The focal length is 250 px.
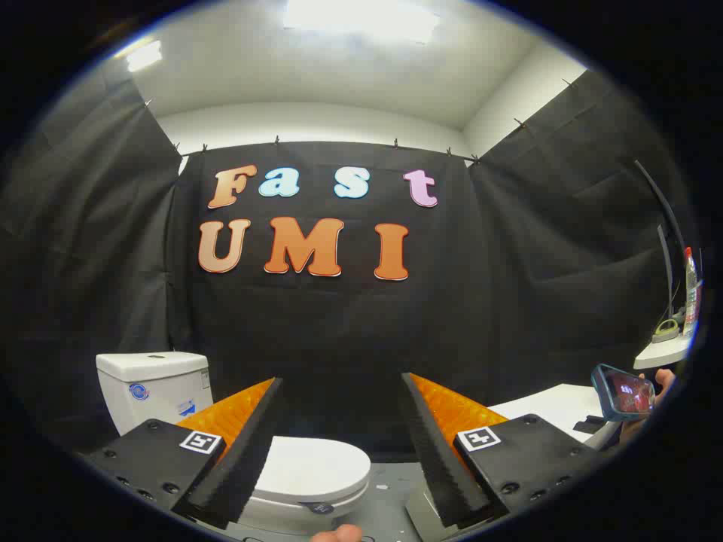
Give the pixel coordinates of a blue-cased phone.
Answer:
[623, 392]

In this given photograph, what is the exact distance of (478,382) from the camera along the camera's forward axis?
1.088 m

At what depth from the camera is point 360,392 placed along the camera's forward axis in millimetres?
1071

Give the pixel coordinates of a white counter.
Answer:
(552, 406)

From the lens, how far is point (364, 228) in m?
1.285

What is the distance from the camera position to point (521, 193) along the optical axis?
44.01 inches

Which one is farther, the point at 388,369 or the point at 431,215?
the point at 431,215

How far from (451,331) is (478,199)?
0.939 meters

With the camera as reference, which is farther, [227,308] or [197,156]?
[197,156]

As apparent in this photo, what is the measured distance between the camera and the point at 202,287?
114.6cm

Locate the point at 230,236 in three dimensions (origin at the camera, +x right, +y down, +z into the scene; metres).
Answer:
(-0.718, -0.226, 1.220)

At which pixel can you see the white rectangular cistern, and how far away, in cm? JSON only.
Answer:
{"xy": [153, 384], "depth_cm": 35.3}

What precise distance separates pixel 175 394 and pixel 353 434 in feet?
3.153

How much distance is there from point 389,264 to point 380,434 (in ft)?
3.405

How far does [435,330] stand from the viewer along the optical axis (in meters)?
1.172

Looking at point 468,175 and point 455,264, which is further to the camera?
point 468,175

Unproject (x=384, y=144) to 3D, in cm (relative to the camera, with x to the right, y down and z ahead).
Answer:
(17.4, -100.8, 150.7)

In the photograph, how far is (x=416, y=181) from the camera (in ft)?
4.629

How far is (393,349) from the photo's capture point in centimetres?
113.7

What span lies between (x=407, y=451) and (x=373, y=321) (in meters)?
0.890
